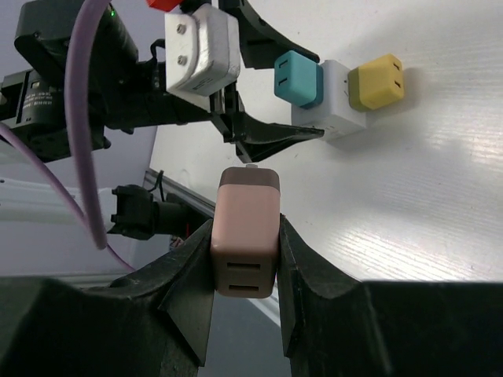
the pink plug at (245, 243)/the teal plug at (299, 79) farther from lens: The teal plug.
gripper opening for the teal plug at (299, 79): 4.8 centimeters.
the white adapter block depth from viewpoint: 29.7 centimeters.
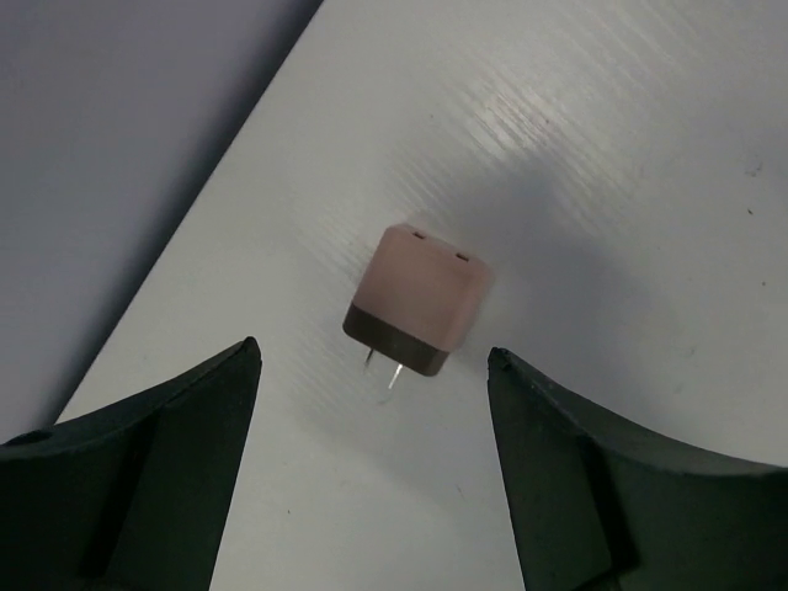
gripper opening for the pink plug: 4.3 centimeters.
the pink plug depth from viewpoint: 17.2 centimeters.
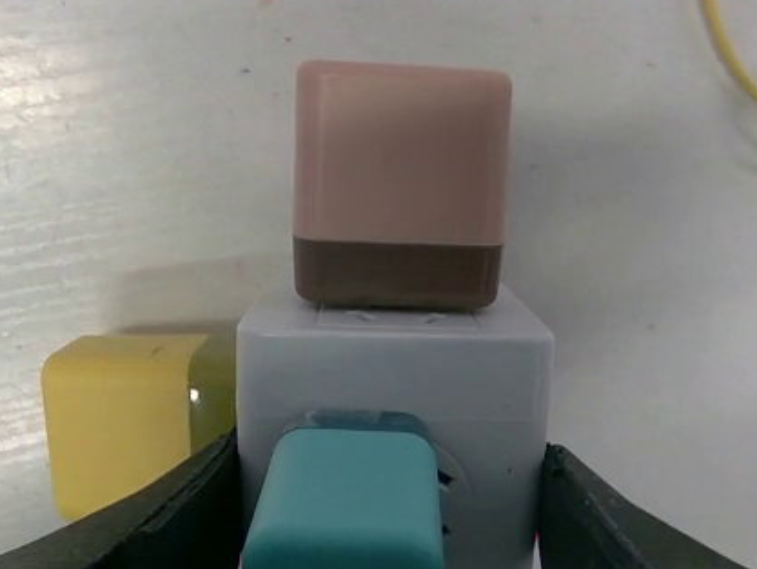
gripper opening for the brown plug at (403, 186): 4.0 centimeters.
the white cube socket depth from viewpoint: 12.8 centimeters.
